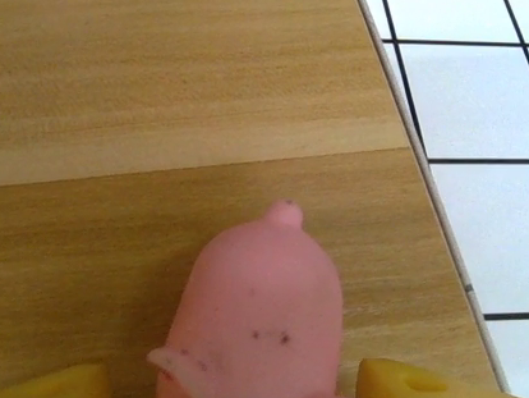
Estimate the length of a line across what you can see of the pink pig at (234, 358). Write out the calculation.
True span ~ 3.0 cm
Edge pixels: (160, 372), (340, 340)
Apparent span = sqrt((340 - 160)**2 + (372 - 340)**2) = 183 px
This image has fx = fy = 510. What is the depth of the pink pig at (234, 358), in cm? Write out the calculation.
Distance from the camera = focal length * true span / apparent span = 510 * 3.0 / 183 = 8.4 cm
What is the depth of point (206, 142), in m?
0.125
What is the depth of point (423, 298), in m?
0.110
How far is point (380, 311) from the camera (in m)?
0.108
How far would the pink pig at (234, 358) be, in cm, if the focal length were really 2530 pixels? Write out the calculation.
Distance from the camera = focal length * true span / apparent span = 2530 * 3.0 / 183 = 41.5 cm
